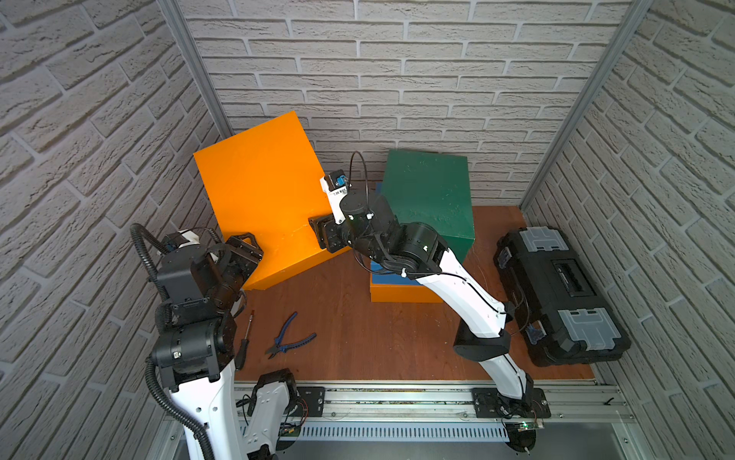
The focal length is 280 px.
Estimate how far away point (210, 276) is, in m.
0.40
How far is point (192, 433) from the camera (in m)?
0.33
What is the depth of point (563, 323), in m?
0.72
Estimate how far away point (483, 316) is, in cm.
46.9
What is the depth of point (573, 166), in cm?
96.2
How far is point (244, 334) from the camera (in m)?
0.87
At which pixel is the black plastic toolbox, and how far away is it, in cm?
(559, 312), 73.9 cm
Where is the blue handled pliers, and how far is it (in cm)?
(276, 347), 83.7 cm
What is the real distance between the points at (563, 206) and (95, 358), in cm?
135.7
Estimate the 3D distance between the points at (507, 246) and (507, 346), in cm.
52.1
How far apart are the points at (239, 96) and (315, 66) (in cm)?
27.7
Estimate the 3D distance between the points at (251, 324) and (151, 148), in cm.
55.9
